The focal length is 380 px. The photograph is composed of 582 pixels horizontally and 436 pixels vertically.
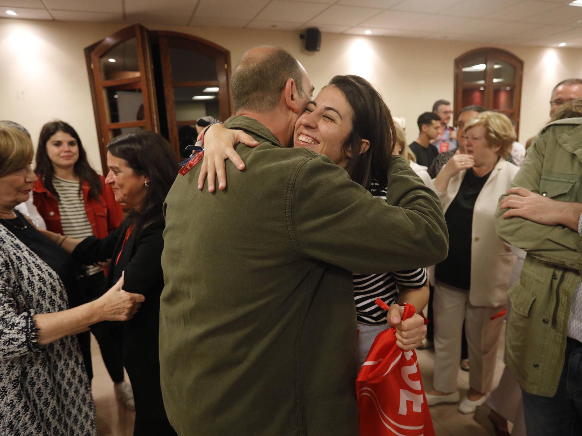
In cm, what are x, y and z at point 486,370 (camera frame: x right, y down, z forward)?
(120, 93, 232)

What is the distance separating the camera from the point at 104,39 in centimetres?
451

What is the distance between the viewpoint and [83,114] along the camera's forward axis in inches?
190

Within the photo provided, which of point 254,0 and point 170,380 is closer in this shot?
point 170,380

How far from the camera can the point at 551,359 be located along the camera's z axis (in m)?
1.27

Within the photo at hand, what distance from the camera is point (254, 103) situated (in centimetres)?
109

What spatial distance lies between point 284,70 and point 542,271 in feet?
3.58

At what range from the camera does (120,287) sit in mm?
1361

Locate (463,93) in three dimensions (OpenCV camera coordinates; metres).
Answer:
(3.11, -2.24, 6.82)

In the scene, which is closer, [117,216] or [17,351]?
[17,351]

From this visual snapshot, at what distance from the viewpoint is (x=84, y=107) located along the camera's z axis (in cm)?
483

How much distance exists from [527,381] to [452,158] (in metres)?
1.20

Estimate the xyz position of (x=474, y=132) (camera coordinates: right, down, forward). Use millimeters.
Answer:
(1076, -503, 2227)

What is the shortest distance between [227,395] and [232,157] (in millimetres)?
569

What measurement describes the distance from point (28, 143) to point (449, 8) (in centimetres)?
510

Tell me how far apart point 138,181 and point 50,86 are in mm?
4120

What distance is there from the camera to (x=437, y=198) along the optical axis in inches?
40.4

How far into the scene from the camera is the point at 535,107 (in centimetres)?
743

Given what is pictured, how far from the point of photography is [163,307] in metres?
1.09

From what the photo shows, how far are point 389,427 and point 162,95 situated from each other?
584 centimetres

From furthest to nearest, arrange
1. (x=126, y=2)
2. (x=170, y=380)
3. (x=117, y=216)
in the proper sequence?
(x=126, y=2), (x=117, y=216), (x=170, y=380)

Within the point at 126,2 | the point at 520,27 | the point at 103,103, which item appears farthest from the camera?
the point at 520,27

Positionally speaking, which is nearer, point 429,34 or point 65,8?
point 65,8
